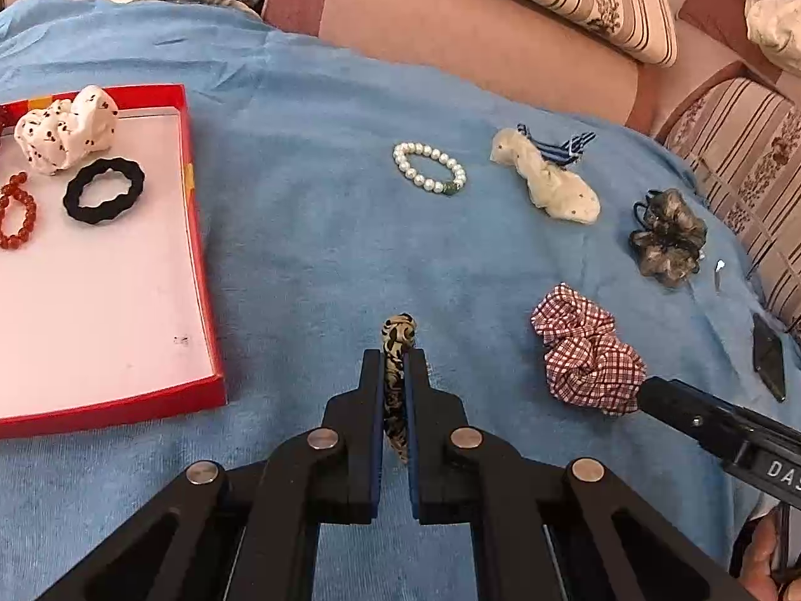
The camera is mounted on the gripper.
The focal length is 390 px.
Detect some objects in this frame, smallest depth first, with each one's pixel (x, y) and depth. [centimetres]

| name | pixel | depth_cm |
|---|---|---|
| red plaid scrunchie | [588, 365] | 20.0 |
| black hair tie | [132, 171] | 20.8 |
| white pearl bracelet | [400, 152] | 33.6 |
| cream fabric scrunchie | [562, 193] | 34.5 |
| brown flower hair tie | [671, 240] | 35.7 |

